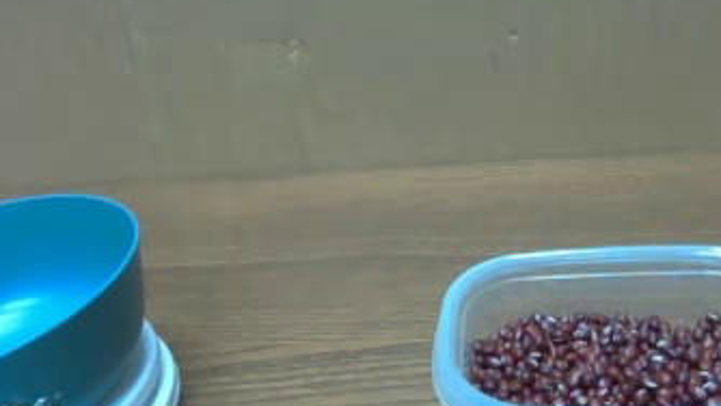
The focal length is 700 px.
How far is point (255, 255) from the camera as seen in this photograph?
530 mm

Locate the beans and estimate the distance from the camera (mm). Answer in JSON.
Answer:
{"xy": [631, 357], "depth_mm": 311}

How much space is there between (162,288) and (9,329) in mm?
117

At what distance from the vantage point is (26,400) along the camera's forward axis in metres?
0.295

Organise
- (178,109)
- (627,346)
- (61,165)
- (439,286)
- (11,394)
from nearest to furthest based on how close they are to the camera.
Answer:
1. (11,394)
2. (627,346)
3. (439,286)
4. (178,109)
5. (61,165)

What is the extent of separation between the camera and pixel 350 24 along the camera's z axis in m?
0.592

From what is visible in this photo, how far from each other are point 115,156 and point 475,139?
1.130 feet

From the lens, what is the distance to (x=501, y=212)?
1.770ft

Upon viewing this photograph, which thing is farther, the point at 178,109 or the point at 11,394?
the point at 178,109

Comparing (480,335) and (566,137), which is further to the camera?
(566,137)

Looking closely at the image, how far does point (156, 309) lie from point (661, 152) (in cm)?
43.1

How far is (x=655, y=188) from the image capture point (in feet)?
1.765

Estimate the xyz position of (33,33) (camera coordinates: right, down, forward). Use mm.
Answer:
(-292, -153, 645)

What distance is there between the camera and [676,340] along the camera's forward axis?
1.042ft

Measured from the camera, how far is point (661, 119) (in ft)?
1.908

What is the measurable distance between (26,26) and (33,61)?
1.25 inches

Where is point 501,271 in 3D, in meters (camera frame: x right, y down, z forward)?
(0.069, 0.033, 0.338)

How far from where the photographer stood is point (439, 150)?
0.629m
